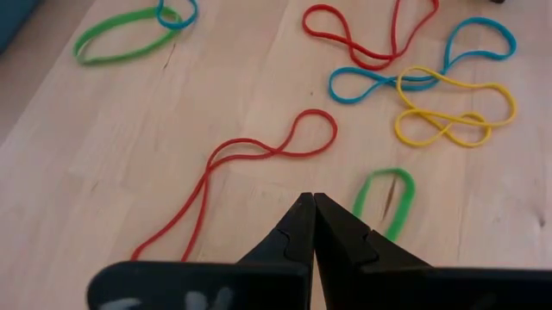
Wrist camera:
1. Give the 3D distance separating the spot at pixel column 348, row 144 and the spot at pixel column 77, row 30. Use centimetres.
~21.0 cm
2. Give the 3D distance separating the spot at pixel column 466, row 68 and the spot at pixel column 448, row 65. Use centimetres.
~1.4 cm
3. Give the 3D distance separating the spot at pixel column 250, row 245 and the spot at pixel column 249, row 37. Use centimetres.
~14.4 cm
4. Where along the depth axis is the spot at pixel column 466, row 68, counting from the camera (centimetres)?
The camera is 19.7 cm from the spot at pixel column 466, row 68.
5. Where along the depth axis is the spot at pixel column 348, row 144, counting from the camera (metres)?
About 0.176 m from the camera.
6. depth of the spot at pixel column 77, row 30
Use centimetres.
Roughly 20.1 cm.
